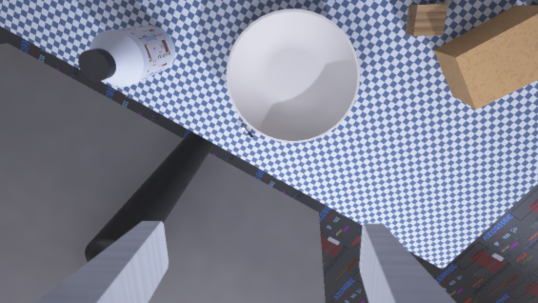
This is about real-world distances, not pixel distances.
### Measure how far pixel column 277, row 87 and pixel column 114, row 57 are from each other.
7.9 in

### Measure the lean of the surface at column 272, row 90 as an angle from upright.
89°

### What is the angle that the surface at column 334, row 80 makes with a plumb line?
56°

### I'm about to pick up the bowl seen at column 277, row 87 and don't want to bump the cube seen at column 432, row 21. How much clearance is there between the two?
2.7 in

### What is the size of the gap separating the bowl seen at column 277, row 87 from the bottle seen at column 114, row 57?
3.1 in

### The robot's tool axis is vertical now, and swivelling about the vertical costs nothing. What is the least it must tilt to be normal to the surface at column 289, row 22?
46°

